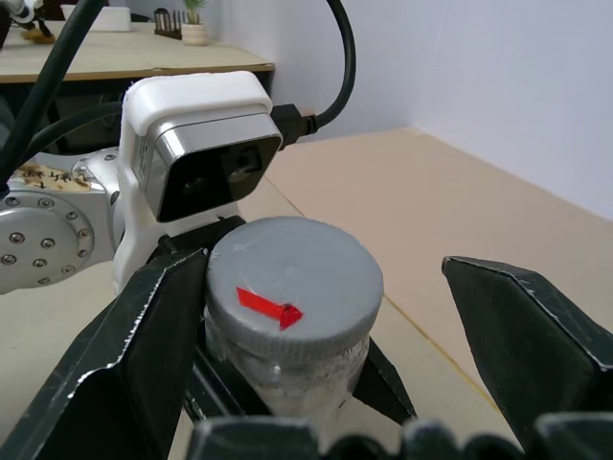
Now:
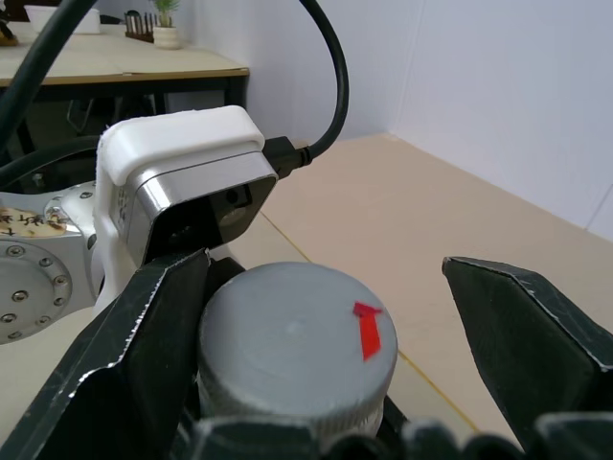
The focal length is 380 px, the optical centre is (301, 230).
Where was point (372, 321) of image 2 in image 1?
moved
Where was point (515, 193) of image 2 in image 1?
[542, 187]
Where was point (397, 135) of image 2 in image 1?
[421, 129]
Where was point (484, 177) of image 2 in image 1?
[509, 171]
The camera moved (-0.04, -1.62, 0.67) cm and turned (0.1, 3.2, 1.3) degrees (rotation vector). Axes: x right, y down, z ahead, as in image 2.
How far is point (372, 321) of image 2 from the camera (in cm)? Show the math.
Match in image 1: it moved, so can't triangulate
Estimated depth ≈ 8.7 cm
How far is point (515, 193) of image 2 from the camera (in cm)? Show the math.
Match in image 1: (542, 187)
Lens distortion: small
With the camera's turn undone = (542, 187) rotated by (-0.1, -3.2, -1.3) degrees = (512, 184)
Parallax in y = 184 - 193 = -9 px, too small to triangulate
Estimated depth ≈ 63.5 cm
